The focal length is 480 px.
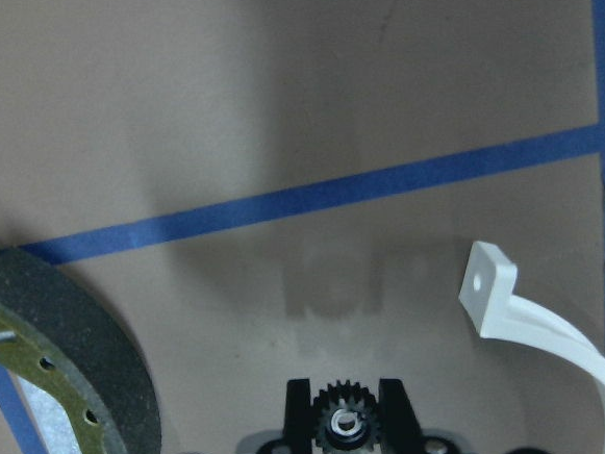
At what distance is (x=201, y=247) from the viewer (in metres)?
0.175

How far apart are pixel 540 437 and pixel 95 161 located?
8.12 inches

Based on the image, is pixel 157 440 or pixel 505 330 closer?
pixel 505 330

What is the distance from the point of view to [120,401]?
6.55 inches

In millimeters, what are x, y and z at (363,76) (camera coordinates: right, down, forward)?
(20, -49, 158)

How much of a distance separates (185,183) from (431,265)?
9.3 cm

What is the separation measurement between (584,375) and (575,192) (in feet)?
0.252

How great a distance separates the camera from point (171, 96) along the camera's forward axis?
159 mm

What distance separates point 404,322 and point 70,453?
13.8 cm

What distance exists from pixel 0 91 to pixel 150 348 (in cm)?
10.4

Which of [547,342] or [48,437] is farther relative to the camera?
[48,437]

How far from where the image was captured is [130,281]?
0.586 feet

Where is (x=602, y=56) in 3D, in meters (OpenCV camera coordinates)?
(0.097, -0.055, 0.156)

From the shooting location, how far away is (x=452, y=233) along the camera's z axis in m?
0.173

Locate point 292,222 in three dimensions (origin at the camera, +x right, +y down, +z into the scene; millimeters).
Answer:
(-4, -2, 172)

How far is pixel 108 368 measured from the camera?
0.549ft

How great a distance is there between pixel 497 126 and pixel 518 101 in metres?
0.010

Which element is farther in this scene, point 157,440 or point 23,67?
point 157,440

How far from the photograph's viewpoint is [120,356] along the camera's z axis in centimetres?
17.6

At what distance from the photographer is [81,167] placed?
166 mm

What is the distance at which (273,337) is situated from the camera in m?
0.186
